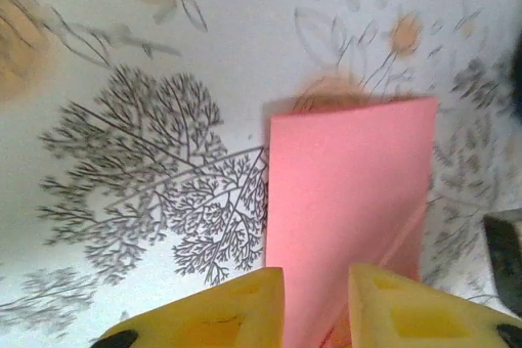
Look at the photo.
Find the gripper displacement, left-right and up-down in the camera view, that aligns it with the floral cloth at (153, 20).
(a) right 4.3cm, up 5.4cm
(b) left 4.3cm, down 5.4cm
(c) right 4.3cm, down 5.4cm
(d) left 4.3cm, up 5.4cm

(d)

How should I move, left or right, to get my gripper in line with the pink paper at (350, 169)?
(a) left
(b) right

(b)

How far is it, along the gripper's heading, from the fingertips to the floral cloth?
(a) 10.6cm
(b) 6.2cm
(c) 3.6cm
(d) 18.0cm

(c)

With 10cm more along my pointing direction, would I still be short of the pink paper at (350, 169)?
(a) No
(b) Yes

(a)

